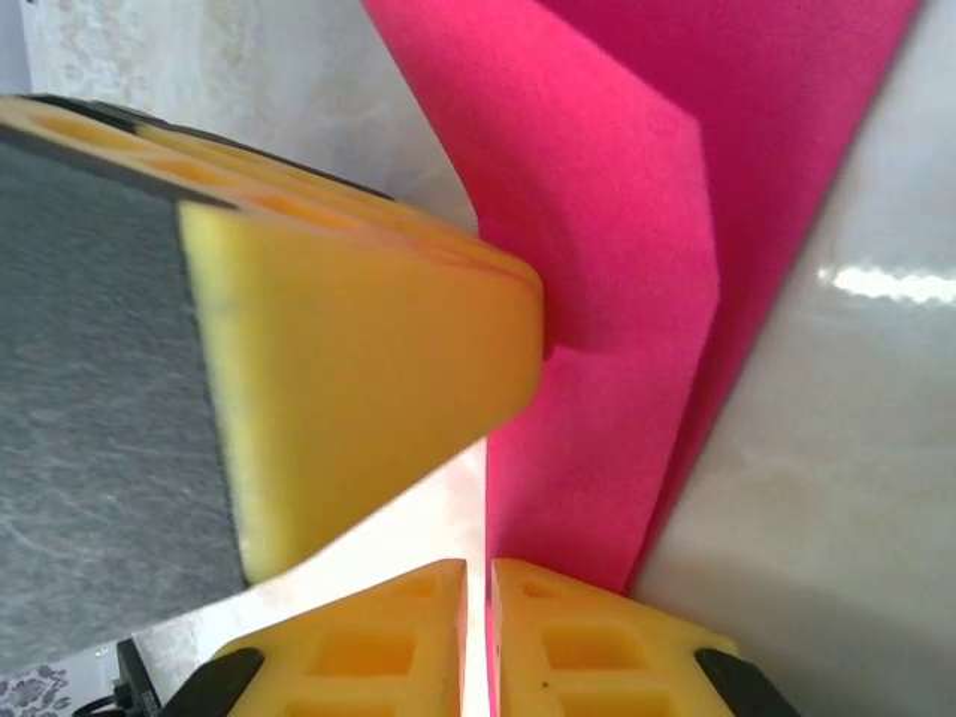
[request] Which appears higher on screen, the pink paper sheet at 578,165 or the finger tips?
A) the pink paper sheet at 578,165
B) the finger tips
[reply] A) the pink paper sheet at 578,165
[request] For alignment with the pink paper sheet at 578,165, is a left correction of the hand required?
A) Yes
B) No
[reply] B) No
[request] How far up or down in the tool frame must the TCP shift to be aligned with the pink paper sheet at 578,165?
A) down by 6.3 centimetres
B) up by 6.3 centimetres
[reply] B) up by 6.3 centimetres
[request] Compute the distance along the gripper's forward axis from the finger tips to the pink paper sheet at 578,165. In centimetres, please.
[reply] 1.0 centimetres
